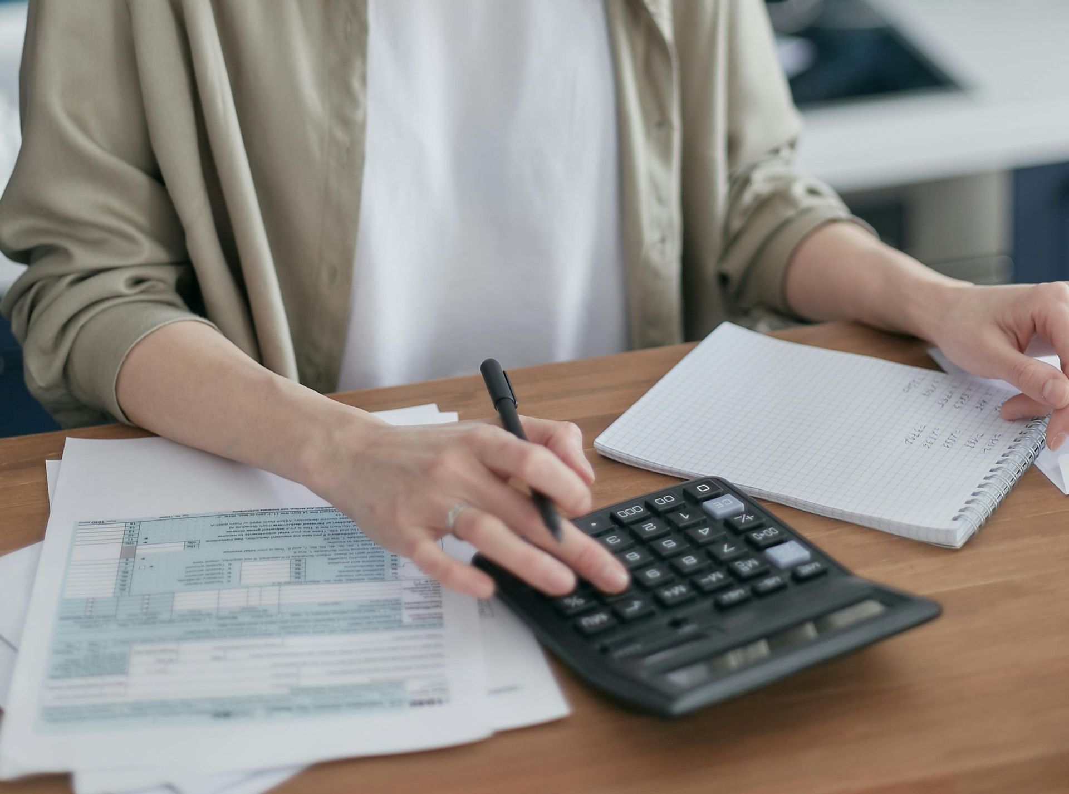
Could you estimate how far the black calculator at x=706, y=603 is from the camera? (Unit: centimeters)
65.6 cm
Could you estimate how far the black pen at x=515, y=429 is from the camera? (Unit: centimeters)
72.7 cm
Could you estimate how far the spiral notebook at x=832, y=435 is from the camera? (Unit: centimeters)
79.9 cm
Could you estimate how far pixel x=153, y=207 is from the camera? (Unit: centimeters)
92.8 cm
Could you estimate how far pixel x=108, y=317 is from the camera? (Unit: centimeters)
87.5 cm
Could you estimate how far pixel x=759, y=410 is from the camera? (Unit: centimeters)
82.9 cm
